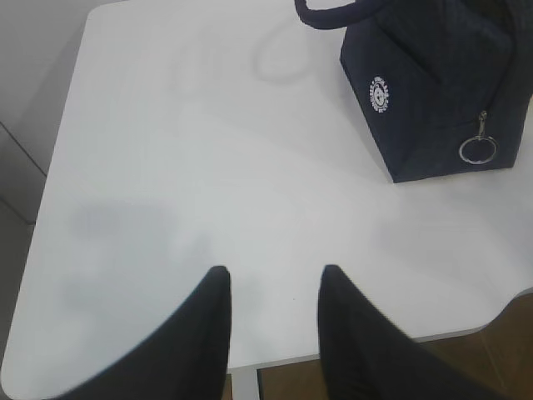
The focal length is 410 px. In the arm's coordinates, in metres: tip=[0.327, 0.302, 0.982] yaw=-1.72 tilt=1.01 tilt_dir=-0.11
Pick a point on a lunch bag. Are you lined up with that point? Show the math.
Lunch bag: pixel (425, 92)
Going straight down, the gripper lands: below the image
Gap right in the image ≈ 0.110 m
Gap up in the image ≈ 0.203 m
Image right, in the arm's axes = (cos(yaw), sin(yaw)) = (cos(-1.72), sin(-1.72)) = (-0.149, -0.989)
Image up, in the arm's axes = (-sin(yaw), cos(yaw)) = (0.989, -0.149)
Move = gap right × image right + gap up × image up = 0.110 × (-0.149, -0.989) + 0.203 × (0.989, -0.149) = (0.184, -0.139) m
New position = tip + move = (0.327, 0.302) + (0.184, -0.139) = (0.511, 0.163) m
Distance to move = √(0.184² + (-0.139)²) = 0.231 m
Lined up (within 0.02 m)? 0.231 ≥ 0.02, so no
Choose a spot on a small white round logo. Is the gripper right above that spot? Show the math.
Small white round logo: pixel (380, 93)
Going straight down, the gripper lands: below the image
Gap right in the image ≈ 0.090 m
Gap up in the image ≈ 0.247 m
Image right, in the arm's axes = (cos(yaw), sin(yaw)) = (cos(-1.72), sin(-1.72)) = (-0.149, -0.989)
Image up, in the arm's axes = (-sin(yaw), cos(yaw)) = (0.989, -0.149)
Move = gap right × image right + gap up × image up = 0.090 × (-0.149, -0.989) + 0.247 × (0.989, -0.149) = (0.231, -0.126) m
New position = tip + move = (0.327, 0.302) + (0.231, -0.126) = (0.558, 0.176) m
Distance to move = √(0.231² + (-0.126)²) = 0.263 m
Lined up (within 0.02 m)? 0.263 ≥ 0.02, so no
